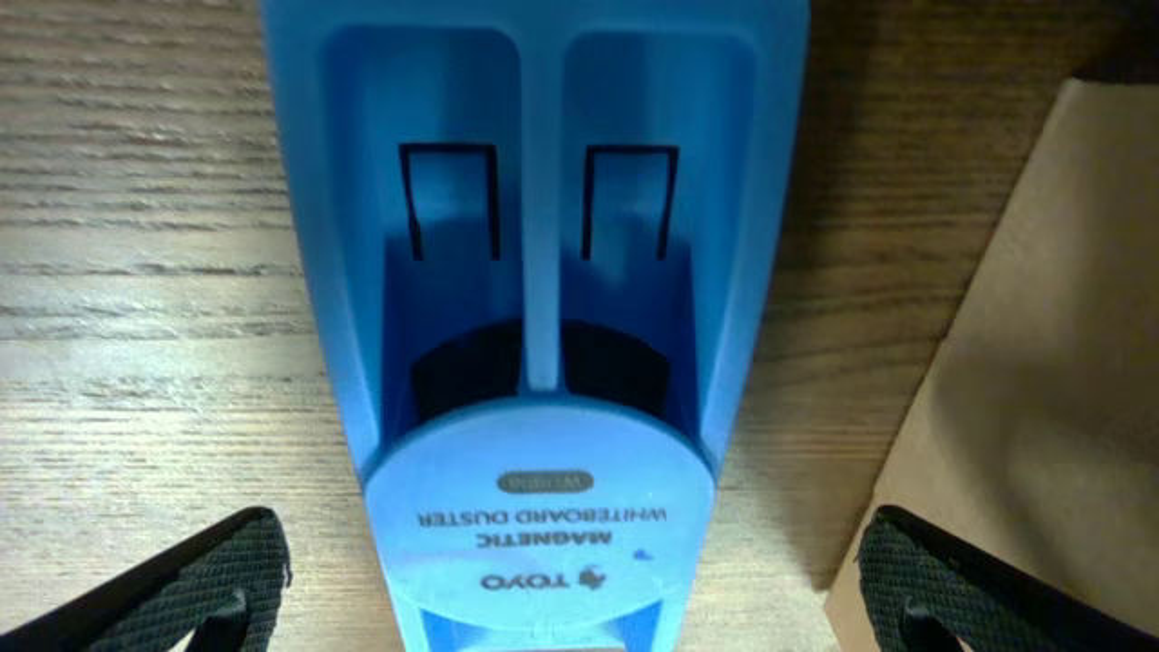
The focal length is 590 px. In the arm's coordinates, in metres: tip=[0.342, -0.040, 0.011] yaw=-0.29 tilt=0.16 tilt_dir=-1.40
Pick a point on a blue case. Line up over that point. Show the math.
Blue case: at (536, 143)
Going straight down, the gripper lands at: (575, 535)
Error right in the image ≈ -0.004 m
Error up in the image ≈ 0.062 m
Image right, in the arm's axes = (cos(yaw), sin(yaw)) = (cos(-0.29), sin(-0.29)) = (0.958, -0.286)
Image up, in the arm's axes = (-sin(yaw), cos(yaw)) = (0.286, 0.958)
Move = error right × image right + error up × image up = -0.004 × (0.958, -0.286) + 0.062 × (0.286, 0.958) = (0.014, 0.061) m
Goal = tip + move = (0.342, -0.040) + (0.014, 0.061) = (0.356, 0.021) m
Length of the move = √(0.014² + 0.061²) = 0.063 m
Lined up before the move (within 0.02 m)? 0.063 ≥ 0.02, so no
